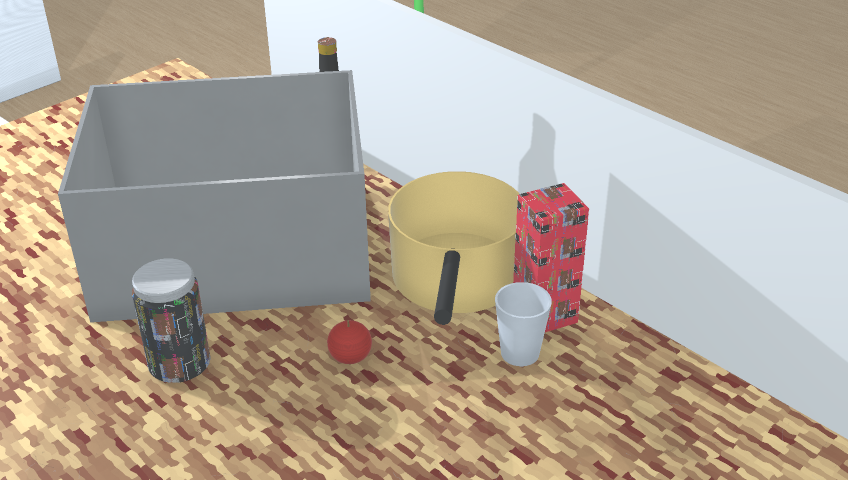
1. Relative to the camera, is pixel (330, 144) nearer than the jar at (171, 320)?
No
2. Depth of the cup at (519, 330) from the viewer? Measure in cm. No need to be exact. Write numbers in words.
One hundred forty centimetres
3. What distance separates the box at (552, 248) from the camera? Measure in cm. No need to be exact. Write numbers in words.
One hundred forty-one centimetres
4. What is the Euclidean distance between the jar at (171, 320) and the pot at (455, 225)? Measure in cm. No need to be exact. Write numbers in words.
Fifty-one centimetres
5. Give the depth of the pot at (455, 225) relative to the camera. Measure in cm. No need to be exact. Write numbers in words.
One hundred sixty-eight centimetres
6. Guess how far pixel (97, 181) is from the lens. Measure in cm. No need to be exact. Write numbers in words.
One hundred sixty-one centimetres
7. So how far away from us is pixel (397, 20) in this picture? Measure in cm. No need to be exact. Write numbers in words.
Two hundred centimetres
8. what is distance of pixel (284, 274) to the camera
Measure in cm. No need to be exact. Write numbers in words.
One hundred fifty-one centimetres
